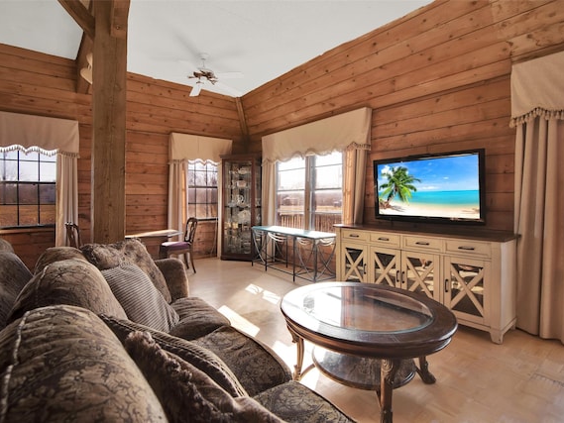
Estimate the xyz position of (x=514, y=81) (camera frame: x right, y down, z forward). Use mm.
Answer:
(2108, -1175, 2838)

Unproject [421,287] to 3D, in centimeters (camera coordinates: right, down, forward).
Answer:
(140, 76, 314)

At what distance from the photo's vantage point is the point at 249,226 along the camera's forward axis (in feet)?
20.0

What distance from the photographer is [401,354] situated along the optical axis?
1466mm

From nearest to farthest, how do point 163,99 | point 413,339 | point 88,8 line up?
point 413,339 → point 88,8 → point 163,99

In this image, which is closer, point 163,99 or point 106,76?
point 106,76

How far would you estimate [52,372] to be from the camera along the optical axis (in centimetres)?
48

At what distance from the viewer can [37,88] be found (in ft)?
15.0

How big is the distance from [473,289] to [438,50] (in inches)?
93.4

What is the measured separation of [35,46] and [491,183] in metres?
5.90

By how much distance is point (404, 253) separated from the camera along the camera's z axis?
128 inches

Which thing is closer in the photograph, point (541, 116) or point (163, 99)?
point (541, 116)

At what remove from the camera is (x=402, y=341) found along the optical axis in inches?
58.4

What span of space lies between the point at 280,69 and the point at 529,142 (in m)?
2.82

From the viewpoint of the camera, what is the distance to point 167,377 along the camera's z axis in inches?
24.9

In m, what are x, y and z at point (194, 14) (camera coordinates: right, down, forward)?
(-0.81, -1.82, 2.91)

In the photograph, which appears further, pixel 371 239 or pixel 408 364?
pixel 371 239

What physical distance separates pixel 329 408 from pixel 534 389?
1694 millimetres

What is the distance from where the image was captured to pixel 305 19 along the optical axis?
9.51 feet

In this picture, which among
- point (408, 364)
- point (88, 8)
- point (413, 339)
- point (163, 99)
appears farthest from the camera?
point (163, 99)

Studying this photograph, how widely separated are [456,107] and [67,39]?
191 inches

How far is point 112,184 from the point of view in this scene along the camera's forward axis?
2.53m

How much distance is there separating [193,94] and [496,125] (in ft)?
11.7
